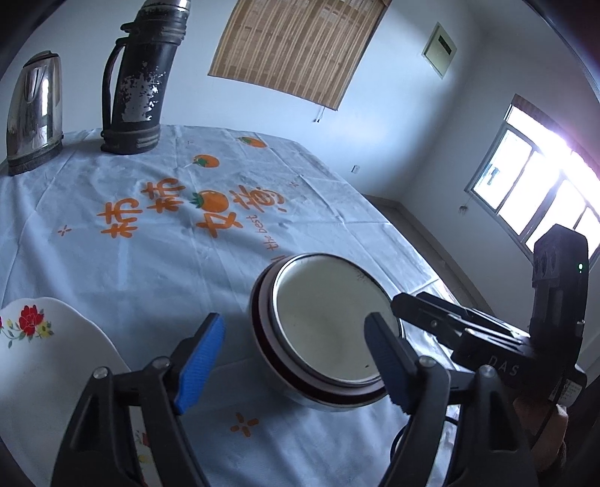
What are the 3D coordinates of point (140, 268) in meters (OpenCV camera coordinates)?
(-0.147, 0.012, 0.185)

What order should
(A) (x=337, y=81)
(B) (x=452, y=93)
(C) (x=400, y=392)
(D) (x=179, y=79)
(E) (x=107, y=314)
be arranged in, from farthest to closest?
(B) (x=452, y=93), (A) (x=337, y=81), (D) (x=179, y=79), (E) (x=107, y=314), (C) (x=400, y=392)

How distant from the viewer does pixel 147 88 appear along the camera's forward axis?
257mm

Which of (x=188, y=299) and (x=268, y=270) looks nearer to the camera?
(x=268, y=270)

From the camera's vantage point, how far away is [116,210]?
0.219 m

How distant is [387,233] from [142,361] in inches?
17.77

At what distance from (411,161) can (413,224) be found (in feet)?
3.040

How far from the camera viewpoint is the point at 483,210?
2162mm

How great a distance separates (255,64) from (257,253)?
1.710 meters

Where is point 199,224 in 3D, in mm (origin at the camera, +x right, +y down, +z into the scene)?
(-113, -38, 259)

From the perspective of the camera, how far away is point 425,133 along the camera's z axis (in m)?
2.356

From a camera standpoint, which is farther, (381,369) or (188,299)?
(188,299)

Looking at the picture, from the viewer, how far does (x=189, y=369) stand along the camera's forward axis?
2.82 inches

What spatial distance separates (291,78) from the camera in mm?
1408

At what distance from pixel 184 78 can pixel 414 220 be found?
3256 mm

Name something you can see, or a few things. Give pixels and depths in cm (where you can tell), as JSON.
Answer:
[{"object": "tablecloth", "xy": [131, 262], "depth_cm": 18.5}, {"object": "bowl", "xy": [330, 333], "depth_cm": 16.9}, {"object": "plate", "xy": [45, 345]}]

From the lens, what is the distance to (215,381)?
0.145 m

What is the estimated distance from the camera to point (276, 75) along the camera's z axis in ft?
4.418
